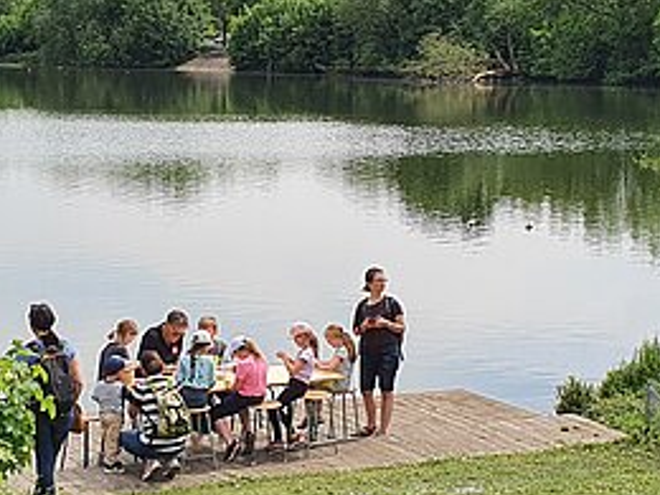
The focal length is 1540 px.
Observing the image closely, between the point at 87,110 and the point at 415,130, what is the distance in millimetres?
16520

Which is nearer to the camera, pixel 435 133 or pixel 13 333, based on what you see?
pixel 13 333

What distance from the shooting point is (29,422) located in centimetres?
845

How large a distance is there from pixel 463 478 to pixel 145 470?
2.83m

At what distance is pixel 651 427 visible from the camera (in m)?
14.6

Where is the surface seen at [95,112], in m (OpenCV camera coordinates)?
(-10.27, -5.89, 67.34)

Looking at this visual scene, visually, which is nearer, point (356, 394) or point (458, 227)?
point (356, 394)

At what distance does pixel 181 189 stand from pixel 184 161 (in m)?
6.86

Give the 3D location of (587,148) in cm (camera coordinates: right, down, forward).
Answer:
(832, -319, 5142)

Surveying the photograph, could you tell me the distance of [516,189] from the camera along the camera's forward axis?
139 ft

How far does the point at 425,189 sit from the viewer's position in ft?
139

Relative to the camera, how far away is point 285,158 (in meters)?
50.1

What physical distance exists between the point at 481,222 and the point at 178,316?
2247 centimetres

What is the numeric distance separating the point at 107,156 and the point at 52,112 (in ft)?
57.9

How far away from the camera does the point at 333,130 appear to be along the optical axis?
199 ft

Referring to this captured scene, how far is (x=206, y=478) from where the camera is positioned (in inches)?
528

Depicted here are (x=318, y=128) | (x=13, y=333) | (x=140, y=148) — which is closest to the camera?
(x=13, y=333)

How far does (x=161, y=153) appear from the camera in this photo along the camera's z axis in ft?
165

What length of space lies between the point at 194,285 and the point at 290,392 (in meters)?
13.3

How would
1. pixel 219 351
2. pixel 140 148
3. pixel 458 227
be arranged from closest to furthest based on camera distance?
1. pixel 219 351
2. pixel 458 227
3. pixel 140 148

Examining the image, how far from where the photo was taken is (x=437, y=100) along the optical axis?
78655mm

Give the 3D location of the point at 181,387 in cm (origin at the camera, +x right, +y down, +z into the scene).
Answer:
(-131, 123, 1358)

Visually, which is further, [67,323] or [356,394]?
[67,323]
